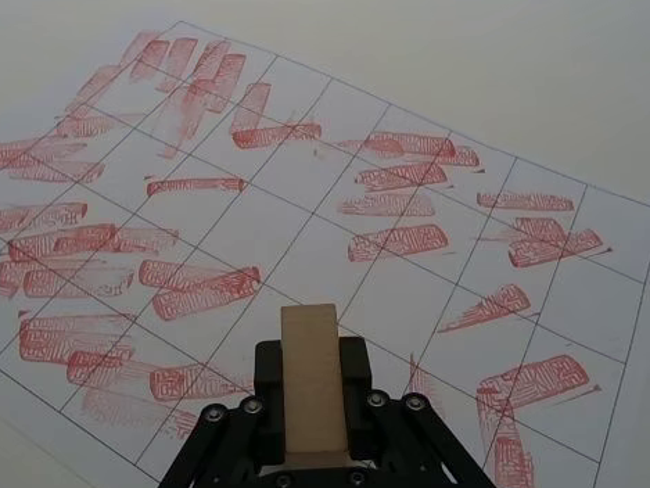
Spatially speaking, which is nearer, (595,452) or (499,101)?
(595,452)

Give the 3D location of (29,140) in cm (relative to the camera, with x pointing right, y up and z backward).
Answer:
(-14.3, 5.0, -25.5)

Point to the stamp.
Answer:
(311, 372)

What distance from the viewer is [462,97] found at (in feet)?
0.880

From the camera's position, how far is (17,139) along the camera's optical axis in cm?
25.5

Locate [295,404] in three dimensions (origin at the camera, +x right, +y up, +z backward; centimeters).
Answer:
(-0.8, -4.4, -15.3)

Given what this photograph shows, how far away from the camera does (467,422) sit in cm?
20.7

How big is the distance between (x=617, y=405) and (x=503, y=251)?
0.071m

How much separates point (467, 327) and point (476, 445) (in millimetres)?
44

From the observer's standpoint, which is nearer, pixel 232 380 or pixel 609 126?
pixel 232 380

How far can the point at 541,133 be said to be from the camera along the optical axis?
0.854ft

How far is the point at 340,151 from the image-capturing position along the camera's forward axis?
9.99 inches

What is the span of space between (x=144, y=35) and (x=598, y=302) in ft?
0.838

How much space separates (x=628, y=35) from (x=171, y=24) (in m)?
0.248

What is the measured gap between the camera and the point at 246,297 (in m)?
0.224

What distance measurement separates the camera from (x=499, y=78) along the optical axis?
0.275m

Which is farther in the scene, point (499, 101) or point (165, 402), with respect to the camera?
point (499, 101)

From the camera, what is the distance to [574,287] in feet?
0.748
